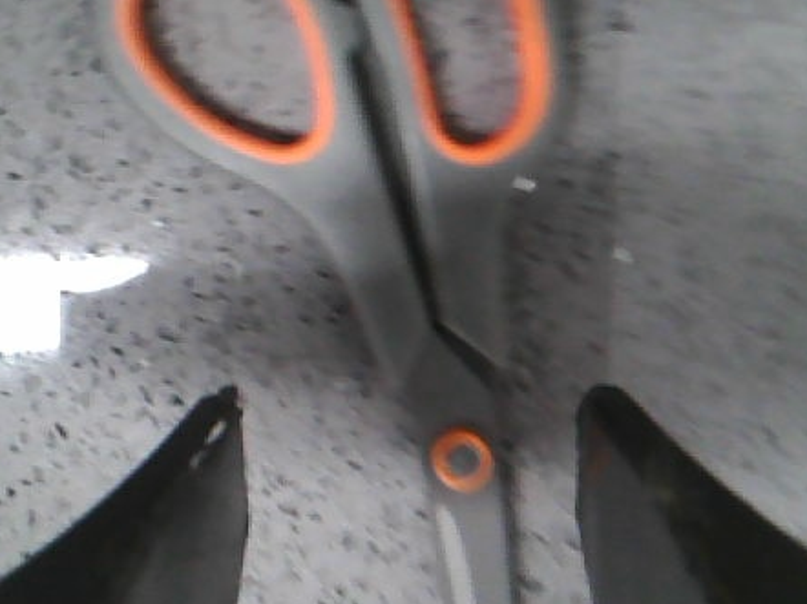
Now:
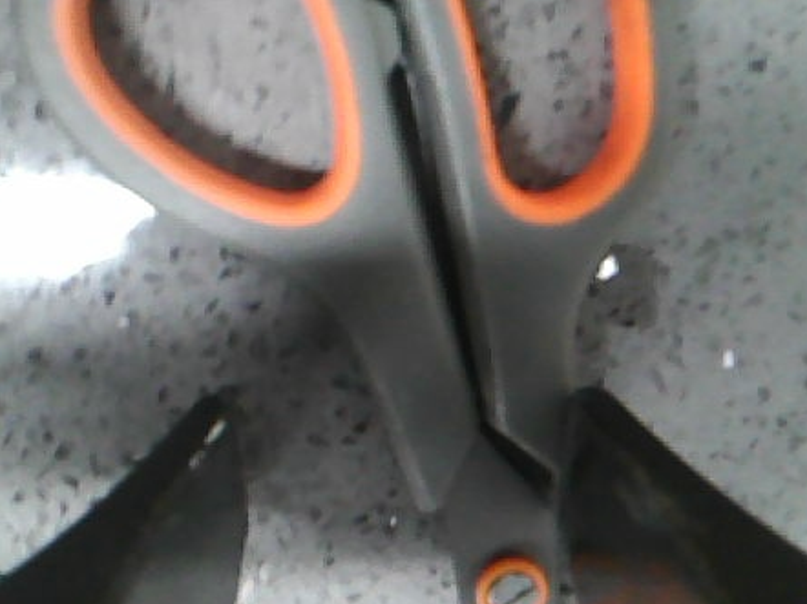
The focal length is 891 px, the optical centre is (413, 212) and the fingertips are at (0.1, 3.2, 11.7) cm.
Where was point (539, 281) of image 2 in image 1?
[473, 208]
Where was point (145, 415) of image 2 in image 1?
[175, 299]
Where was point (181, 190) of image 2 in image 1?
[205, 137]
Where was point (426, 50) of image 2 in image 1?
[378, 38]
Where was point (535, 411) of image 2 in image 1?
[476, 311]
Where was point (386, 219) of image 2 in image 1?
[352, 161]
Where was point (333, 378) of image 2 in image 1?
[317, 269]
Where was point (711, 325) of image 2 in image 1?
[606, 227]
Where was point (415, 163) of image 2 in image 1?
[373, 121]
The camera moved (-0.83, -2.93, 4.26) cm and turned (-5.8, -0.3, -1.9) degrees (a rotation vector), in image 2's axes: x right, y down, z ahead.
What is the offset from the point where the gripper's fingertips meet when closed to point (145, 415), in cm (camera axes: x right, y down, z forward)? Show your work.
In image 1: (175, 299)
Lens distortion: small
Corrected for the turn = (175, 299) rotated by (5.8, 0.3, 1.9) degrees = (180, 201)
Disparity in y = 201 - 415 = -214 px
Pixels from centre = 201 - 212 = -11 px
Depth = (focal length * move down - pixels from centre * move ahead) / disparity = (891 * (-2.93) - (-11) * 4.26) / (-214) = (-2610.63 - (-46.86)) / (-214) = -2563.77 / (-214) = 12.0 cm
Right of the camera = (x - centre x) * depth / focal length = (145 - 413) * 12.0 / 891 = -3.6 cm
Down from the camera = (y - centre y) * depth / focal length = (415 - 212) * 12.0 / 891 = 2.7 cm
From the fingertips = (right, down, depth) - fingertips = (-3.6, 2.7, 12.0) - (0.1, 3.2, 11.7) = (-3.7, -0.5, 0.3) cm
Between the fingers? maybe
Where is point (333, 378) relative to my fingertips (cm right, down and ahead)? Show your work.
In image 1: (317, 269)
Lens distortion: small
Corrected for the turn = (317, 269) rotated by (5.8, 0.3, 1.9) degrees = (321, 176)
Disparity in y = 176 - 378 = -202 px
Pixels from centre = 176 - 212 = -36 px
Depth = (focal length * move down - pixels from centre * move ahead) / disparity = (891 * (-2.93) - (-36) * 4.26) / (-202) = (-2610.63 - (-153.36)) / (-202) = -2457.27 / (-202) = 12.2 cm
Right of the camera = (x - centre x) * depth / focal length = (333 - 413) * 12.2 / 891 = -1.1 cm
Down from the camera = (y - centre y) * depth / focal length = (378 - 212) * 12.2 / 891 = 2.3 cm
From the fingertips = (right, down, depth) - fingertips = (-1.1, 2.3, 12.2) - (0.1, 3.2, 11.7) = (-1.2, -0.9, 0.5) cm
Between the fingers? maybe
